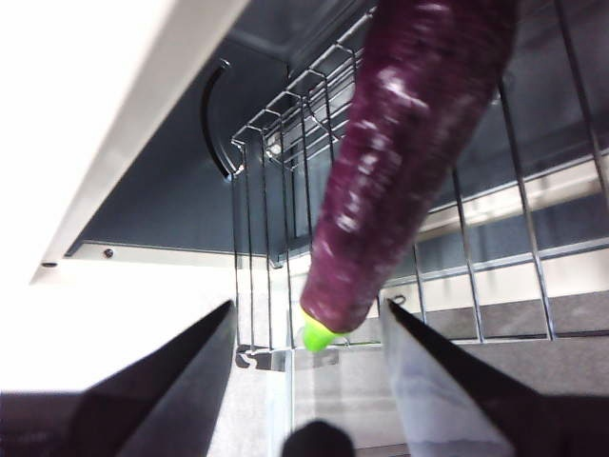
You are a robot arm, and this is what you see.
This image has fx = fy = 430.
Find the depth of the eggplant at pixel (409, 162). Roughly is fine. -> 14 centimetres
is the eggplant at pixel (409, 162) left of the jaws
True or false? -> false
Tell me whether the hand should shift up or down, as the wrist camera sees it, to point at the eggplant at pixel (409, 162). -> up
